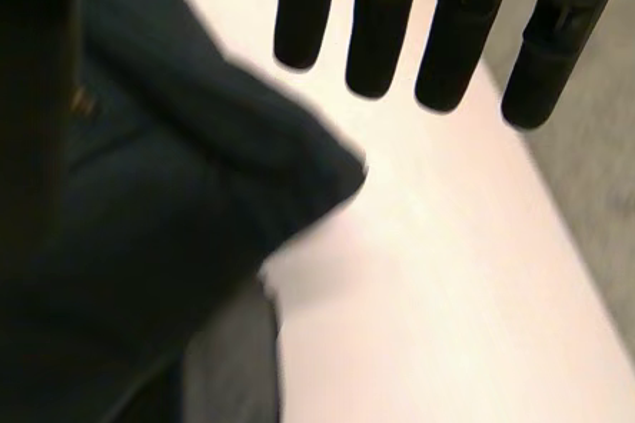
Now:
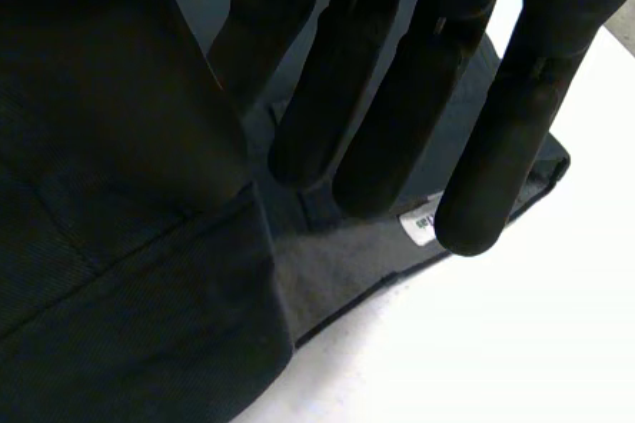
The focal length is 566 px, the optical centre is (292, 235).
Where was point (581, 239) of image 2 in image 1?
out of view
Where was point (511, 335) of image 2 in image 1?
out of view
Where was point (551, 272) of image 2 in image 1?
out of view
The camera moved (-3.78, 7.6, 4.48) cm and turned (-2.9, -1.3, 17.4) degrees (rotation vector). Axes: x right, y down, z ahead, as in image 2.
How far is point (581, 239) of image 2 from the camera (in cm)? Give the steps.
In image 1: out of view, so can't triangulate
Depth ≈ 33.2 cm
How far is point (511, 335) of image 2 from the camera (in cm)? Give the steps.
In image 1: out of view, so can't triangulate
Depth ≈ 25.7 cm
